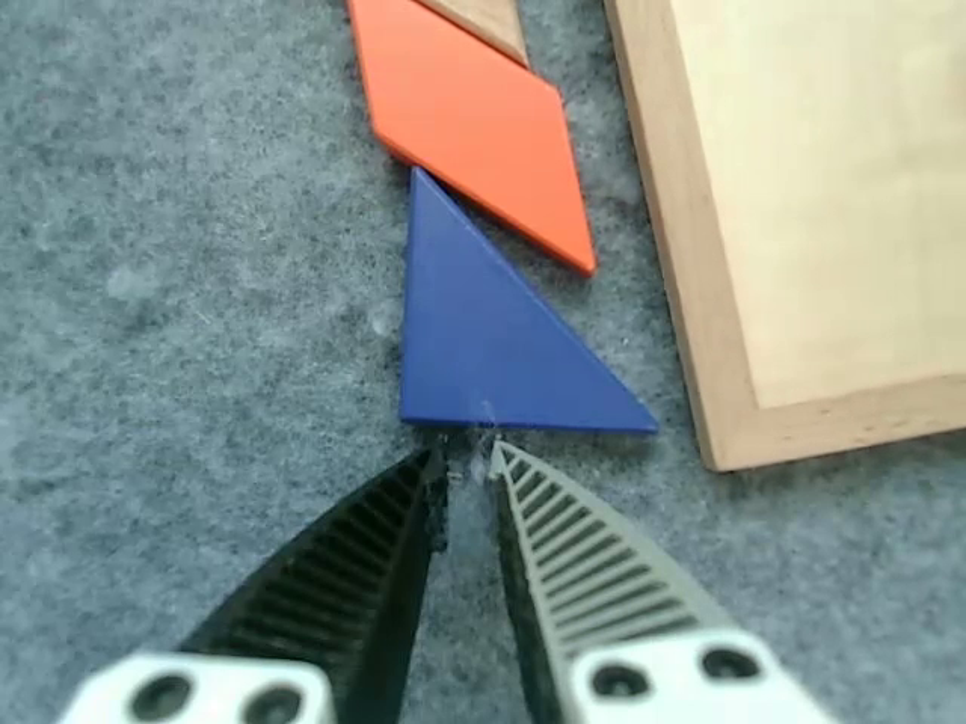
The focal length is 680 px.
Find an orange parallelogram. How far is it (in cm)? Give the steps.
Location: (476, 122)
Edge pixels: (443, 179), (517, 62)
Apparent size = √((517 − 443)² + (179 − 62)²) = 138 px
Physical size ≈ 2.5 cm
Depth = focal length × physical size ÷ apparent size = 680 × 2.5 ÷ 138 = 12.3 cm
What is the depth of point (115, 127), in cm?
13.9
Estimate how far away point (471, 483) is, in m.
0.131
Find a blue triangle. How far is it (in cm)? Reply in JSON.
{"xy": [486, 340], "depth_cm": 12.3}
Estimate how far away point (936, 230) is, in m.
0.126
